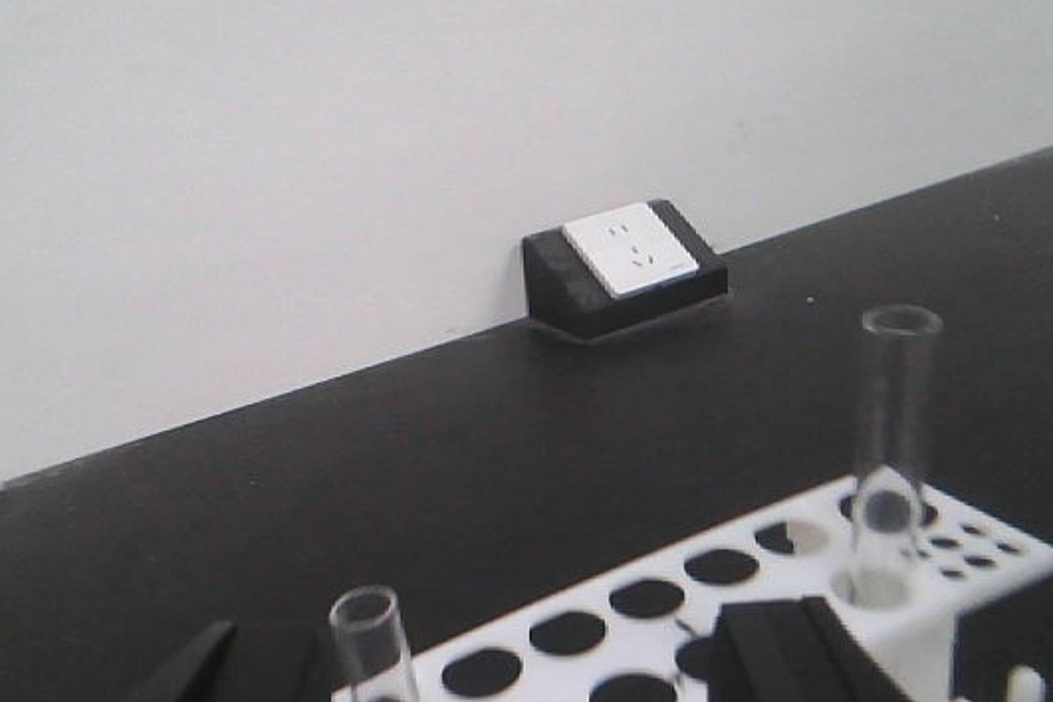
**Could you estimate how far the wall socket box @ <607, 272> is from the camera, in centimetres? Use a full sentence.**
Looking through the camera, the wall socket box @ <607, 272> is about 77.5 centimetres away.

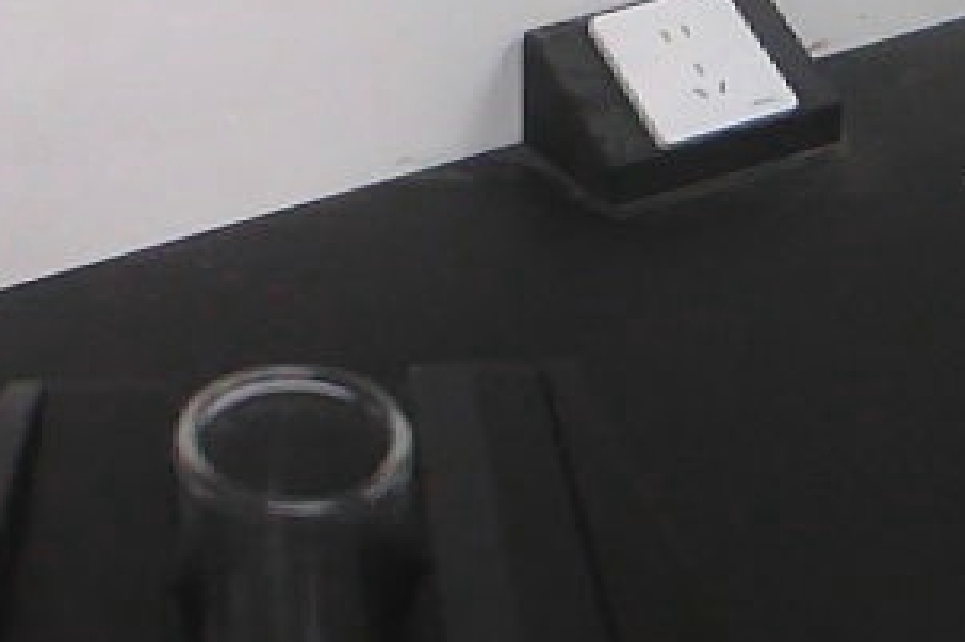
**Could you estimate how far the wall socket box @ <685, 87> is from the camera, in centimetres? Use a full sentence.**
Looking through the camera, the wall socket box @ <685, 87> is about 82.7 centimetres away.

